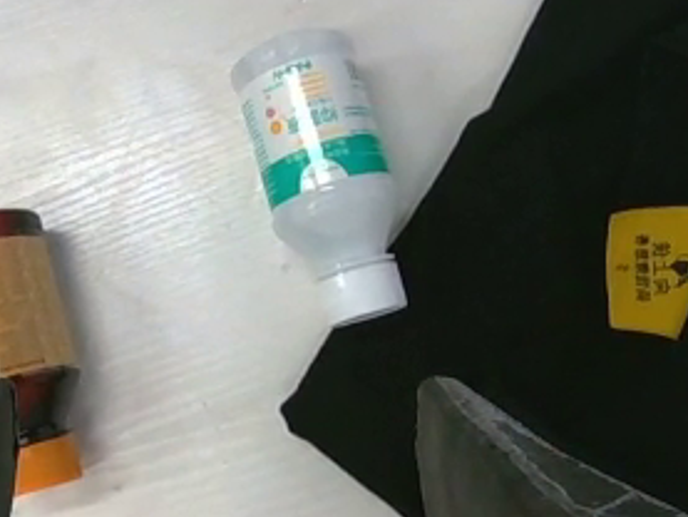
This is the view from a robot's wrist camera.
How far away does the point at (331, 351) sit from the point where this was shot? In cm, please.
35.4 cm.
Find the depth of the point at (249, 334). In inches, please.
14.3 in.
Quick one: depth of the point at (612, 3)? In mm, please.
363 mm.
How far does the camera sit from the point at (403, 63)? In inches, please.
14.9 in.
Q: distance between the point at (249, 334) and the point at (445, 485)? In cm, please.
23.6 cm.
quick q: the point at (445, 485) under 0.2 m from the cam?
Yes.
